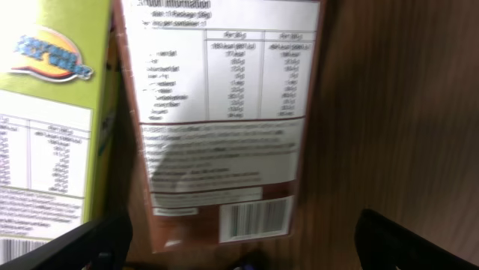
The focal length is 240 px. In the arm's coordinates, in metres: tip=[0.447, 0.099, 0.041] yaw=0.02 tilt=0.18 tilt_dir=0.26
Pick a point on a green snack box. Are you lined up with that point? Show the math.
Green snack box: at (58, 82)
Going straight down, the gripper lands at: (231, 188)
Gap right in the picture ≈ -0.063 m
Gap up in the picture ≈ 0.051 m
Picture right, in the arm's axes = (cos(yaw), sin(yaw)) = (cos(0.02), sin(0.02)) = (1.000, 0.020)
Picture up, in the arm's axes = (-sin(yaw), cos(yaw)) = (-0.020, 1.000)
Move = gap right · picture right + gap up · picture up = -0.063 · (1.000, 0.020) + 0.051 · (-0.020, 1.000) = (-0.064, 0.050) m
New position = tip + move = (0.447, 0.099) + (-0.064, 0.050) = (0.383, 0.149) m
Distance to move = √((-0.064)² + 0.050²) = 0.081 m
Lined up (within 0.02 m)? 0.081 ≥ 0.02, so no
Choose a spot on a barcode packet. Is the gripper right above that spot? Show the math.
Barcode packet: at (220, 55)
Going straight down, the gripper lands at: (231, 188)
Gap right in the picture ≈ -0.005 m
Gap up in the picture ≈ 0.060 m
Picture right, in the arm's axes = (cos(yaw), sin(yaw)) = (cos(0.02), sin(0.02)) = (1.000, 0.020)
Picture up, in the arm's axes = (-sin(yaw), cos(yaw)) = (-0.020, 1.000)
Move = gap right · picture right + gap up · picture up = -0.005 · (1.000, 0.020) + 0.060 · (-0.020, 1.000) = (-0.006, 0.060) m
New position = tip + move = (0.447, 0.099) + (-0.006, 0.060) = (0.441, 0.159) m
Distance to move = √((-0.006)² + 0.060²) = 0.060 m
Lined up (within 0.02 m)? 0.060 ≥ 0.02, so no
